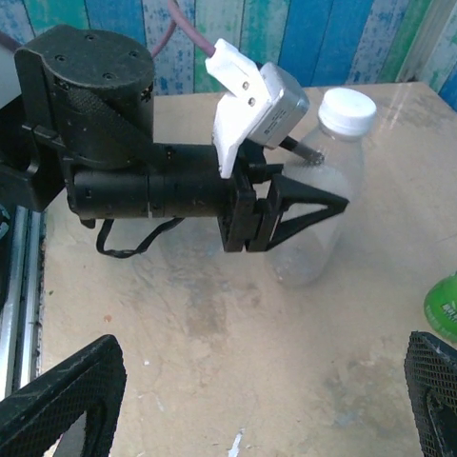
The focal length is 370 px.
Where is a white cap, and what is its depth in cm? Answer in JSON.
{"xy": [347, 111], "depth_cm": 25.6}
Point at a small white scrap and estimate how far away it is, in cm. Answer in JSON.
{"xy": [236, 443], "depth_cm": 31.8}
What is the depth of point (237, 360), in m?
0.36
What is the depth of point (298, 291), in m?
0.42
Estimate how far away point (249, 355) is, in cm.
36.7
